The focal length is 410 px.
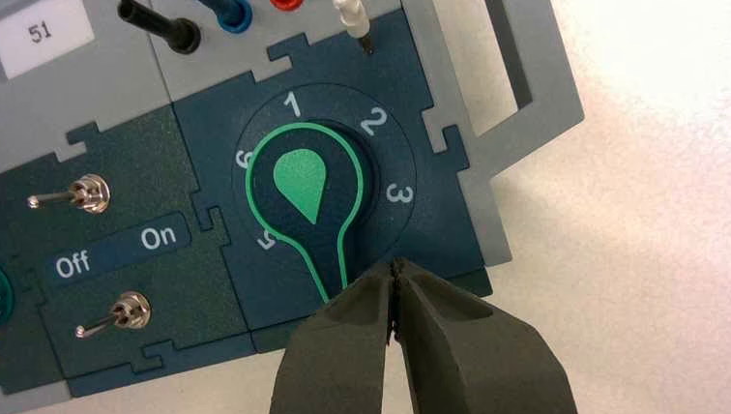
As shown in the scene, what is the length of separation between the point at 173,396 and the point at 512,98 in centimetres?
29.4

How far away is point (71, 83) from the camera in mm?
177

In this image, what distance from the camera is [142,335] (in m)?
0.18

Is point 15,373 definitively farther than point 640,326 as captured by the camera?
No

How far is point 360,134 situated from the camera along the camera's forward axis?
15.5cm

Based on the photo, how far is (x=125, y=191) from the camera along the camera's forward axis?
0.18m

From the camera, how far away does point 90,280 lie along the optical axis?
0.19m

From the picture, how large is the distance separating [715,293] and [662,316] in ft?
0.09

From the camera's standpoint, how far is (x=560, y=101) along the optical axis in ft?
0.47

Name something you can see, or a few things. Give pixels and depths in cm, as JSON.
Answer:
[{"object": "dark green teardrop-shaped rotary knob", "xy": [305, 194], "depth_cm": 14.0}]

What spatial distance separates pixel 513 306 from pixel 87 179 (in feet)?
0.75

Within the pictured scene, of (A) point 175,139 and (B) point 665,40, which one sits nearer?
(A) point 175,139

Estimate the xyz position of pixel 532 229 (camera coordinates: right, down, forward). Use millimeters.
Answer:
(95, 13, 233)

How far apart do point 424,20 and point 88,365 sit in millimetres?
211

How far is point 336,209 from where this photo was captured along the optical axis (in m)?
0.14

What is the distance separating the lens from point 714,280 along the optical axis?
0.22 metres

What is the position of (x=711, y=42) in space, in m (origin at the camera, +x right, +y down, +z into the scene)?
(0.175, -0.084, 0.204)

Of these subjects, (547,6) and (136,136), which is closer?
(547,6)
